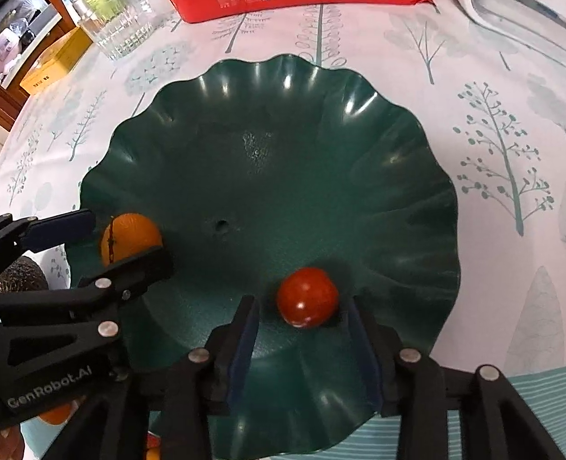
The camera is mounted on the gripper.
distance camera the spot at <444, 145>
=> 15.2cm
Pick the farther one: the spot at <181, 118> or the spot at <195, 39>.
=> the spot at <195, 39>
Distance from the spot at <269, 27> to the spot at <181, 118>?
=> 13.9cm
